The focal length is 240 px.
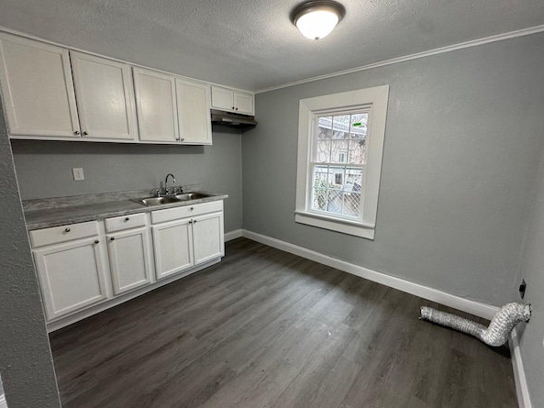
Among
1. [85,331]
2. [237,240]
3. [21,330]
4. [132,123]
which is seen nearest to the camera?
[21,330]

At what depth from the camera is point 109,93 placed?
2237 millimetres

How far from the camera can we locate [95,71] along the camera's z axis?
2.14 m

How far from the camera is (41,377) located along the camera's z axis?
0.92 m

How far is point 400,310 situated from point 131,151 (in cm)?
323

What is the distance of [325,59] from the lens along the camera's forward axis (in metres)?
2.31

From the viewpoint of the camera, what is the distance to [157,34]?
5.94ft

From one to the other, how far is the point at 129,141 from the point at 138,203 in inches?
25.1

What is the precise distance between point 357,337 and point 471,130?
1.94 m

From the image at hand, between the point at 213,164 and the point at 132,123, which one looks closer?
the point at 132,123

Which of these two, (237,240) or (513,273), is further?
(237,240)

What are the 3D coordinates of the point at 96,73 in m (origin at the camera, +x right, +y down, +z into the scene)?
(-1.56, -1.16, 2.14)

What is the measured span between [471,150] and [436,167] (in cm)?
27

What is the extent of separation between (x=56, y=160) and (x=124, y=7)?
5.15 feet

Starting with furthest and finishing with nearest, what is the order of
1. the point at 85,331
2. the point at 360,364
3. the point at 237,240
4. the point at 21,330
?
the point at 237,240 → the point at 85,331 → the point at 360,364 → the point at 21,330

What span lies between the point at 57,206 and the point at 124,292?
3.40 feet

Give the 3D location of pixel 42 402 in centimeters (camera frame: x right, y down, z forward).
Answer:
(-87, 75, 94)

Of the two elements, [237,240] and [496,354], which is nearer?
[496,354]

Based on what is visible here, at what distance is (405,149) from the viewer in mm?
2333

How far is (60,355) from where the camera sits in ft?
5.74

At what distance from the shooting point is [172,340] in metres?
1.89

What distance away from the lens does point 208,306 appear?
7.53 feet

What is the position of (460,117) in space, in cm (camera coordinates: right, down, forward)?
(161, -74, 202)
